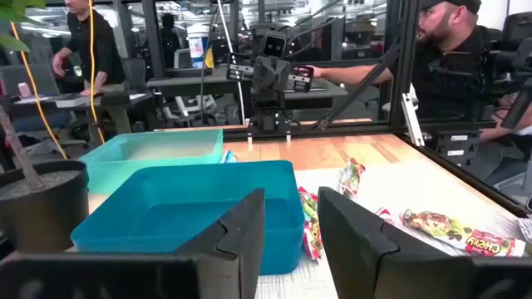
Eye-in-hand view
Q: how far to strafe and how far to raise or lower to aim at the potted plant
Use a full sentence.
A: Aligning the claw with the potted plant in the tool frame takes 28.8 cm left and 11.3 cm down.
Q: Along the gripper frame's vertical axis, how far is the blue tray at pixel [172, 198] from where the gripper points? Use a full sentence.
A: The up/down offset of the blue tray at pixel [172, 198] from the tool axis, in gripper coordinates, is 18.1 cm down.
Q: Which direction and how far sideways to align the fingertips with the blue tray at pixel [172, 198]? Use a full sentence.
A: Compared with the fingertips, the blue tray at pixel [172, 198] sits off to the side by 17.9 cm left.
